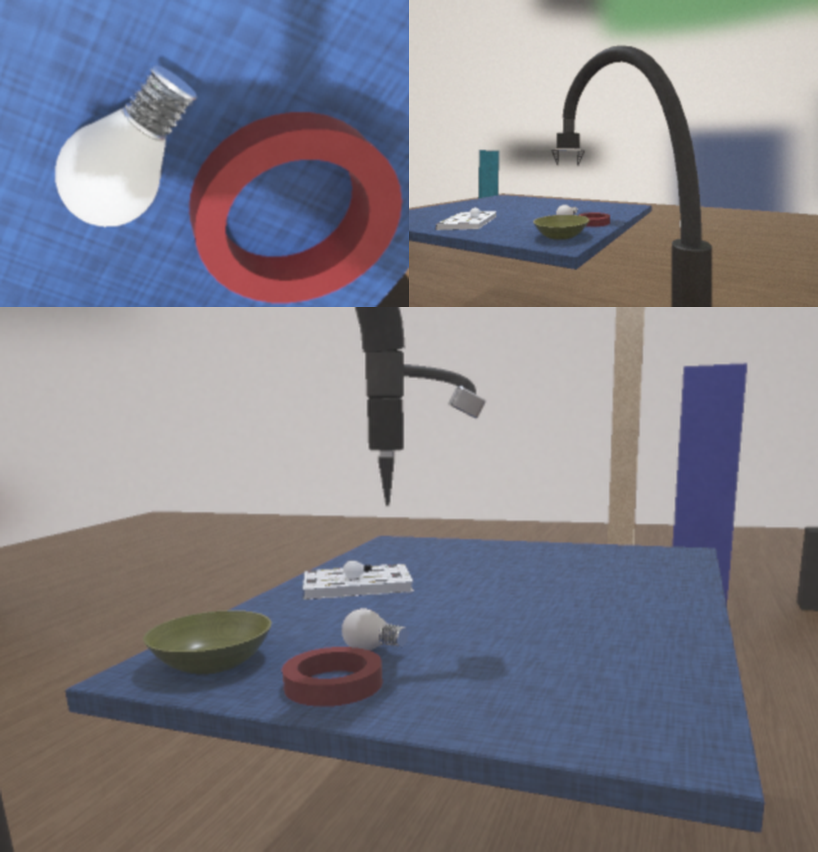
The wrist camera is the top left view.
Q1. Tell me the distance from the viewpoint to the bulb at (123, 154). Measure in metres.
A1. ~0.258 meters

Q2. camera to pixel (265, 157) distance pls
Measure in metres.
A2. ~0.294 meters

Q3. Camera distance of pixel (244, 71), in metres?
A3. ~0.299 meters

